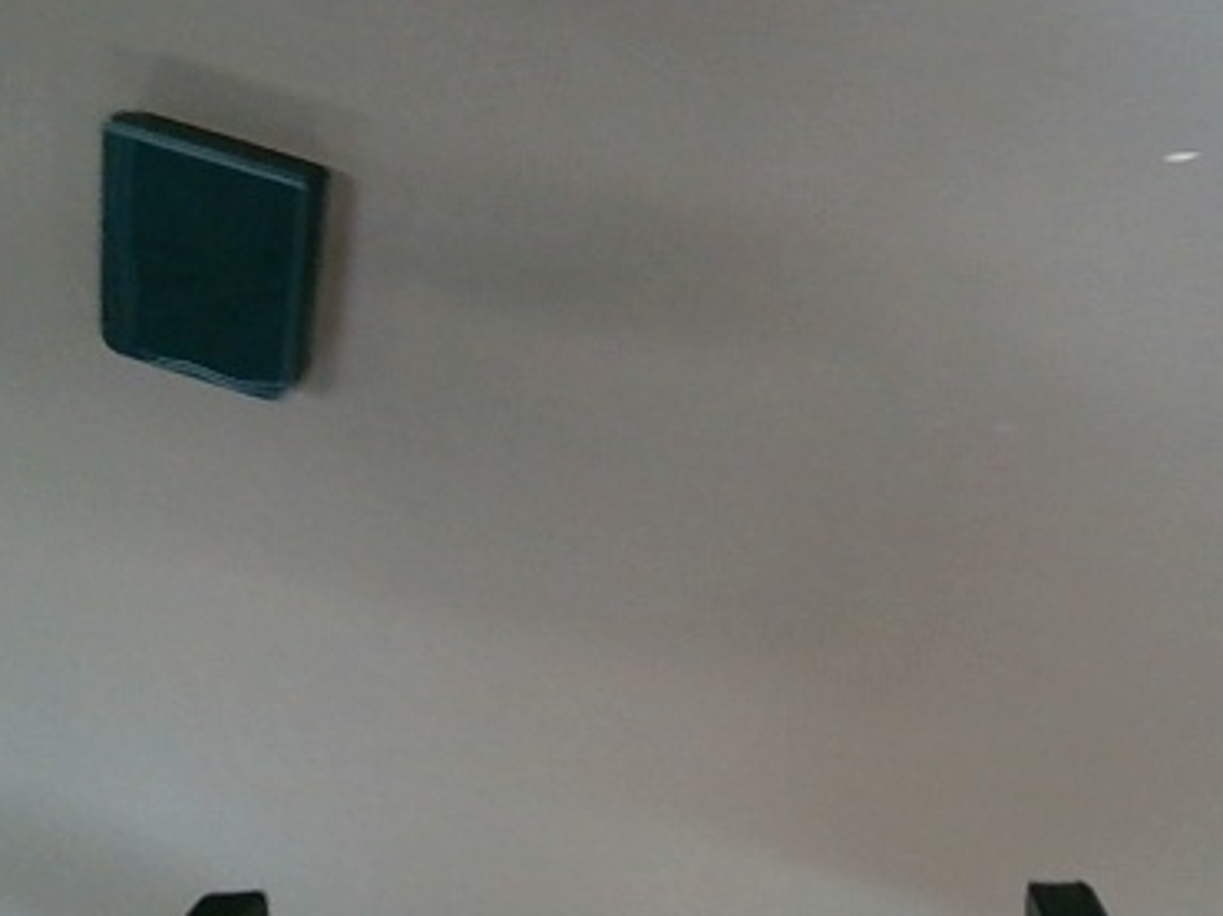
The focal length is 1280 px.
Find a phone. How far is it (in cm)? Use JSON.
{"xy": [209, 249], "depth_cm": 42.1}
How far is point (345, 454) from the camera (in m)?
0.464
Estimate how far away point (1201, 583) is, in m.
0.418
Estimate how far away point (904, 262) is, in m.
0.393
